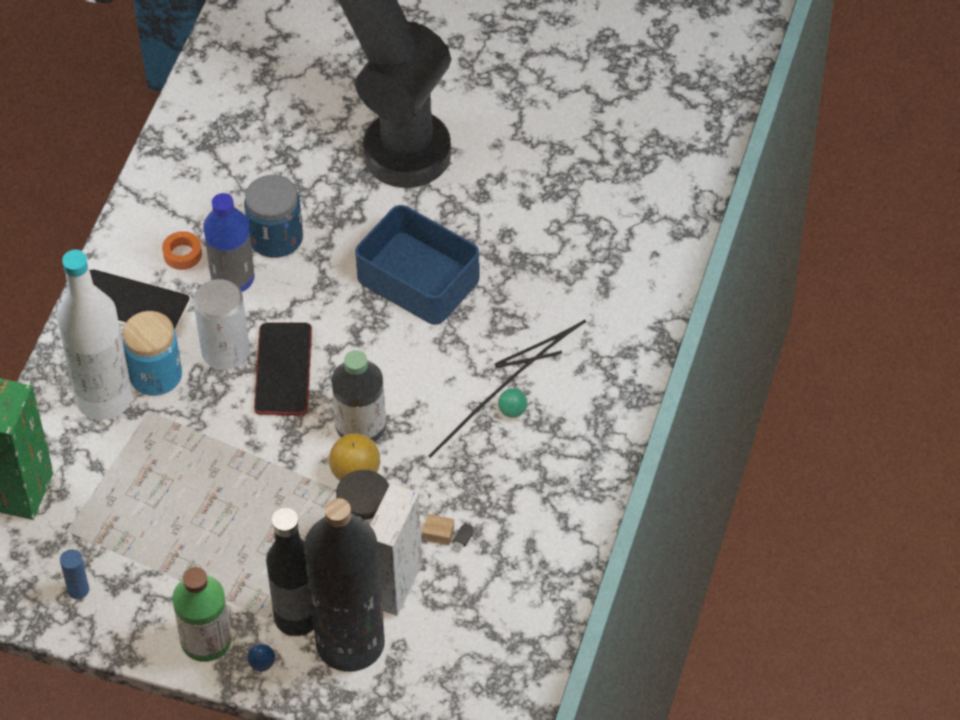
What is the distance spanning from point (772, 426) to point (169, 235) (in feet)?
4.401

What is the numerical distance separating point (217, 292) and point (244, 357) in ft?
0.383

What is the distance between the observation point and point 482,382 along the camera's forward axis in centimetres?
378.2

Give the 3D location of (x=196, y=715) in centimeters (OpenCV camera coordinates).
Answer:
(-45.4, 56.9, 452.1)

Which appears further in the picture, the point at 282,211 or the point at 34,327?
the point at 34,327

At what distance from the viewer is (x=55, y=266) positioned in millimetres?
5048

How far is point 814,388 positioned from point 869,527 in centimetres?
29.2

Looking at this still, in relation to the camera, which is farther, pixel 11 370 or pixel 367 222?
pixel 11 370

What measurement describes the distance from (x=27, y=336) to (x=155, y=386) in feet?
4.149

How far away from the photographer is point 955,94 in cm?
525.8

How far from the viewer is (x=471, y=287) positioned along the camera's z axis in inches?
152.17

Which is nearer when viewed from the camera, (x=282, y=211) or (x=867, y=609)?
(x=282, y=211)

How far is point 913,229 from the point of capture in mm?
5075

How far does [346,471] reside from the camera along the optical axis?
143.53 inches

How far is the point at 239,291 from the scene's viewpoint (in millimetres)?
3724

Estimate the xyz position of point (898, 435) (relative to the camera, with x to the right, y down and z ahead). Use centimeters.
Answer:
(71.4, 12.9, 481.8)

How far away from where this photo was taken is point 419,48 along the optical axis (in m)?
3.832
